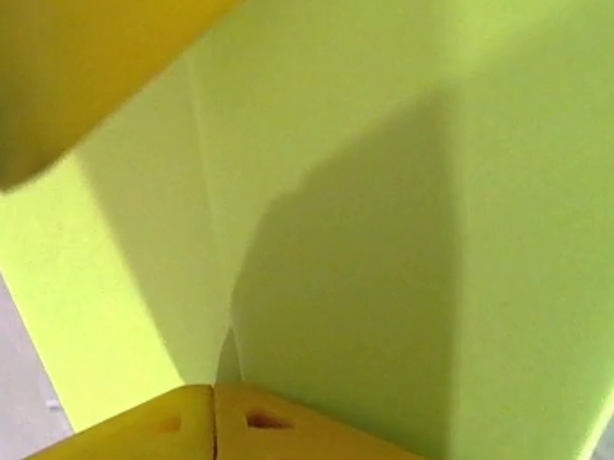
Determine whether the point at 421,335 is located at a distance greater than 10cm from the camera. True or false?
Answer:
False
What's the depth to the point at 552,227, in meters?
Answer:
0.064m
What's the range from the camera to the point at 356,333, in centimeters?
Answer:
7.7cm
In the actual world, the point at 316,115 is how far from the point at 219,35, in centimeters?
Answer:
1.3cm
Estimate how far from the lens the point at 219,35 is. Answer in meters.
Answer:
0.072m
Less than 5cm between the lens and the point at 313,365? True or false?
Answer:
False
